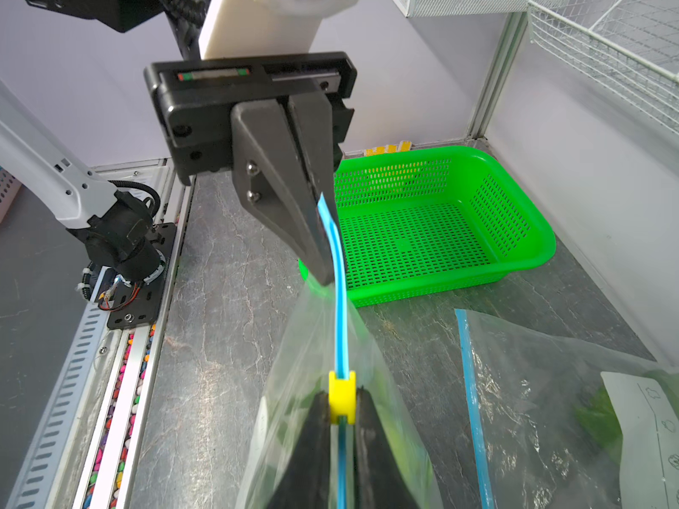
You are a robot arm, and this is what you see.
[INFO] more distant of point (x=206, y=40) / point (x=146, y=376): Point (x=146, y=376)
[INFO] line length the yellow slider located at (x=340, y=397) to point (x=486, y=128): 0.826 metres
